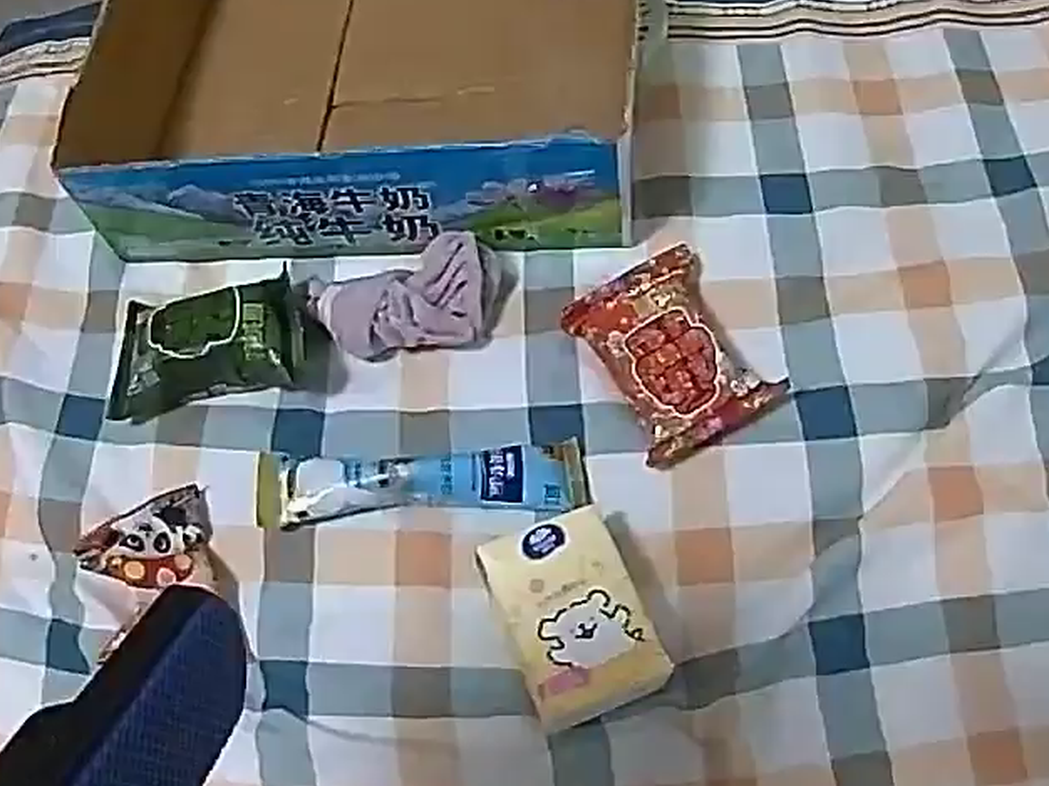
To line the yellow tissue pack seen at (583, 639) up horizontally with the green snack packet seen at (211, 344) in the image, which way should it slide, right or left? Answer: left
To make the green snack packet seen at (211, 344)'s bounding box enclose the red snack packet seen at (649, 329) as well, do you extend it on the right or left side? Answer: right
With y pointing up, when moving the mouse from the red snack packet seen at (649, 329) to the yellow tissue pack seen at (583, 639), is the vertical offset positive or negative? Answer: negative
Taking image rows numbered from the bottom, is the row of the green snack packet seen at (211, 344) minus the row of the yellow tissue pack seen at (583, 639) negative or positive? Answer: positive
